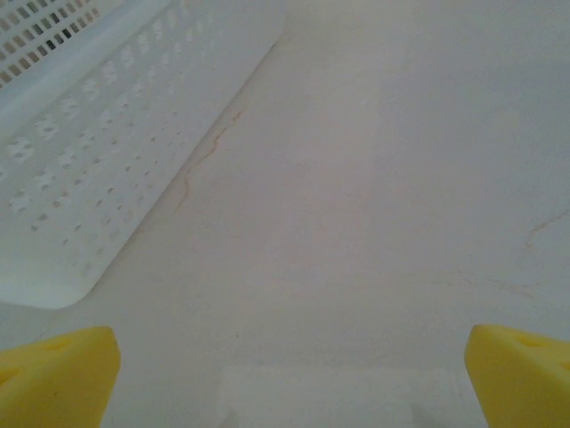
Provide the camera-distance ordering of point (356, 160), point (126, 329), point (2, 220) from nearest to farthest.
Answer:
1. point (2, 220)
2. point (126, 329)
3. point (356, 160)

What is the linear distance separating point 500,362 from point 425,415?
0.059 m

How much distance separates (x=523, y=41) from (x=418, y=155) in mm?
147

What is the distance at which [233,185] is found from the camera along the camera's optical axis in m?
0.206

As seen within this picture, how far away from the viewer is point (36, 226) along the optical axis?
4.65 inches

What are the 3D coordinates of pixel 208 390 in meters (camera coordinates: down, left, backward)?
(0.071, 0.031, -0.139)

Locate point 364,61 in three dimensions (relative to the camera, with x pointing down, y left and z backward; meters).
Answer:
(-0.117, -0.061, -0.268)

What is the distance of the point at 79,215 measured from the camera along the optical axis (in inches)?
5.43

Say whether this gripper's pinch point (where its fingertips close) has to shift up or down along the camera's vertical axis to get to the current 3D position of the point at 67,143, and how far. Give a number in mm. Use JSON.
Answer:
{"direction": "up", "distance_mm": 58}

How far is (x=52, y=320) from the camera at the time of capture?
0.167m

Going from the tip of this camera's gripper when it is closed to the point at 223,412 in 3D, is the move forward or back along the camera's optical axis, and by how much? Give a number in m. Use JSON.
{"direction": "forward", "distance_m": 0.040}

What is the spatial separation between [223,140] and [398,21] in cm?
19.2

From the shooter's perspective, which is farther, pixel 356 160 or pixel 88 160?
pixel 356 160

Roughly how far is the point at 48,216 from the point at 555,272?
203 millimetres

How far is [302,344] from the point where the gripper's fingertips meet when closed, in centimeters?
5.6

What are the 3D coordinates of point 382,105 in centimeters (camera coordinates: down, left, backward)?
(-7.2, -6.5, -23.3)

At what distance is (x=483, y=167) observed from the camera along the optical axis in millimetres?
190

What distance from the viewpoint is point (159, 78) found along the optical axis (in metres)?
0.148

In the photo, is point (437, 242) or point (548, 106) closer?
point (437, 242)

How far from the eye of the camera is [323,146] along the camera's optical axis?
8.49 inches

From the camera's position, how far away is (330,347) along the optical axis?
143mm

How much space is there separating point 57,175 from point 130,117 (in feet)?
0.125

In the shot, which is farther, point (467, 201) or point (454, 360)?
point (467, 201)

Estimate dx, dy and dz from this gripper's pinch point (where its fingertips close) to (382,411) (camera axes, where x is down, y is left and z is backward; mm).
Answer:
(37, -34, -33)

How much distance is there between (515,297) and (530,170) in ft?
0.254

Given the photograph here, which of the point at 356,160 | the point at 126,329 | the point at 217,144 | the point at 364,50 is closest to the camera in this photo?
the point at 126,329

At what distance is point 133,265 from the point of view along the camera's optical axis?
0.592 ft
